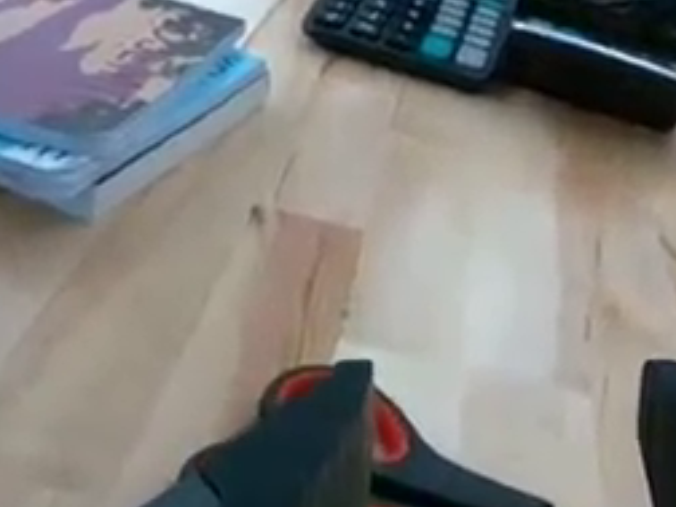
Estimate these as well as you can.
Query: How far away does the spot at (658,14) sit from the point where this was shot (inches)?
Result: 25.5in
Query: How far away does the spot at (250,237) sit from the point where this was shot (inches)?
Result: 13.5in
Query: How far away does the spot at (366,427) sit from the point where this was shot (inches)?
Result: 3.7in
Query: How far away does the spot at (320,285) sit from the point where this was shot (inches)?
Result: 12.8in
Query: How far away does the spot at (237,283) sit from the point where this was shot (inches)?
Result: 12.4in
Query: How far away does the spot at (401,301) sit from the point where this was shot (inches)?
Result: 12.8in
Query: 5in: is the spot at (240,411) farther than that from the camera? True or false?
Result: True
